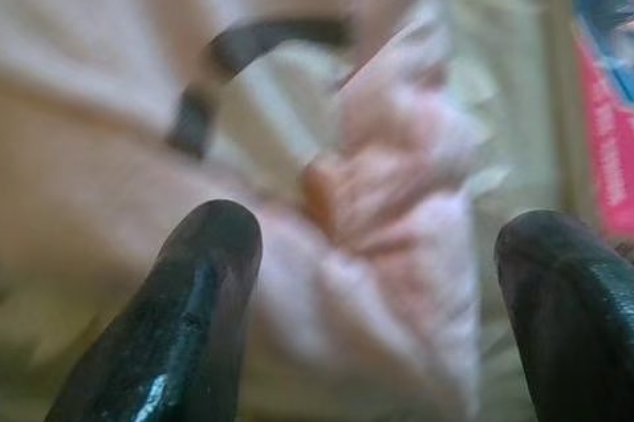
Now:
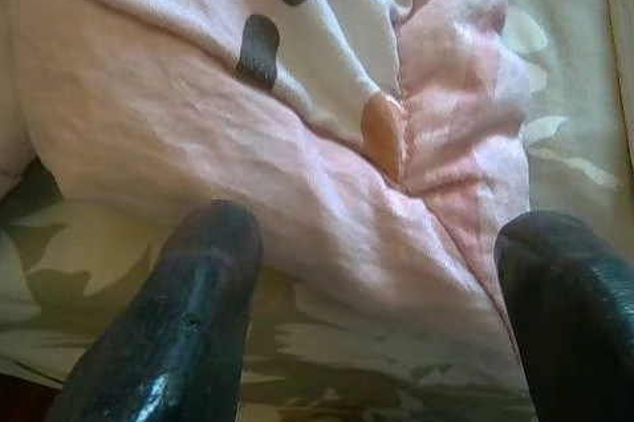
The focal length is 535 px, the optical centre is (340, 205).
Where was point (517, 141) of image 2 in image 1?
[458, 198]
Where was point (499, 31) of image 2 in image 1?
[438, 89]
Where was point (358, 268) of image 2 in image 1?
[302, 331]
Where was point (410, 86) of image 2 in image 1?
[346, 152]
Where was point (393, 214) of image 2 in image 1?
[335, 277]
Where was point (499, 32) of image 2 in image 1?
[438, 91]
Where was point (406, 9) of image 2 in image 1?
[342, 74]
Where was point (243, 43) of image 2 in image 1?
[175, 118]
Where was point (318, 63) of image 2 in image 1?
[253, 133]
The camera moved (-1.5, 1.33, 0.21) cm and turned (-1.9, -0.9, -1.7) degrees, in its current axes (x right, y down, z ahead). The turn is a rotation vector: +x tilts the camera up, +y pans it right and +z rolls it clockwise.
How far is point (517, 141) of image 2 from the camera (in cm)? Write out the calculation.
Same point in image 1: (458, 198)
Lens distortion: small
With the camera's turn undone = (458, 198) rotated by (1.9, 0.9, 1.7) degrees = (467, 184)
Disparity in x = 467 - 517 = -50 px
Pixels from centre = 467 - 340 = 127 px
Depth = (focal length * move right - pixels from centre * move ahead) / disparity = (535 * (-1.5) - 127 * 0.21) / (-50) = (-802.5 - 26.67) / (-50) = -829.17 / (-50) = 16.6 cm
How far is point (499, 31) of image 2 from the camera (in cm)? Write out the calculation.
Same point in image 1: (438, 89)
Lens distortion: small
With the camera's turn undone = (438, 89) rotated by (1.9, 0.9, 1.7) degrees = (451, 73)
Disparity in x = 451 - 499 = -48 px
Pixels from centre = 451 - 340 = 111 px
Depth = (focal length * move right - pixels from centre * move ahead) / disparity = (535 * (-1.5) - 111 * 0.21) / (-48) = (-802.5 - 23.31) / (-48) = -825.81 / (-48) = 17.2 cm
